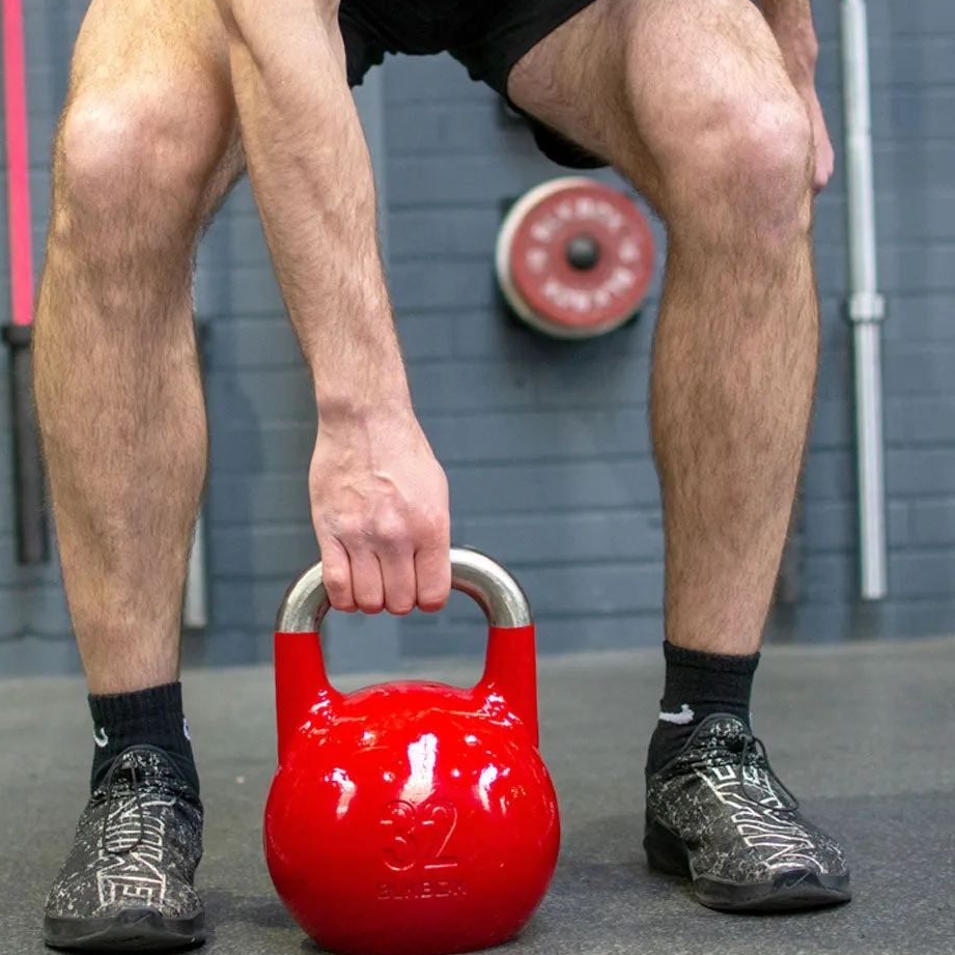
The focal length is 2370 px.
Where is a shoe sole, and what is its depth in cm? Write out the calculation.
Position in the image: (745, 893)
Edges: (645, 854), (842, 903)
Size in pixels = √((842 − 645)² + (903 − 854)²) = 203 px
Physical size ≈ 14.7 cm
Depth = focal length × physical size ÷ size in pixels = 2370 × 14.7 ÷ 203 = 171.6 cm
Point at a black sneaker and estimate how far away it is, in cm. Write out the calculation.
Position in the image: (737, 827)
Edges: (670, 762), (826, 904)
Size in pixels = √((826 − 670)² + (904 − 762)²) = 211 px
Physical size ≈ 15.9 cm
Depth = focal length × physical size ÷ size in pixels = 2370 × 15.9 ÷ 211 = 178.6 cm
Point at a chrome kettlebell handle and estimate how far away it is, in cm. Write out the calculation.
Position in the image: (466, 580)
Edges: (281, 602), (521, 588)
Size in pixels = √((521 − 281)² + (602 − 588)²) = 240 px
Physical size ≈ 17.2 cm
Depth = focal length × physical size ÷ size in pixels = 2370 × 17.2 ÷ 240 = 169.8 cm
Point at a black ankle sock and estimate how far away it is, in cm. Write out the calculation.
Position in the image: (698, 696)
Edges: (645, 769), (752, 653)
Size in pixels = √((752 − 645)² + (769 − 653)²) = 158 px
Physical size ≈ 12.4 cm
Depth = focal length × physical size ÷ size in pixels = 2370 × 12.4 ÷ 158 = 186.0 cm
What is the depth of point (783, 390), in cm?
185.3
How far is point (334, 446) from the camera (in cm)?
161.6
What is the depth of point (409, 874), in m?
1.61
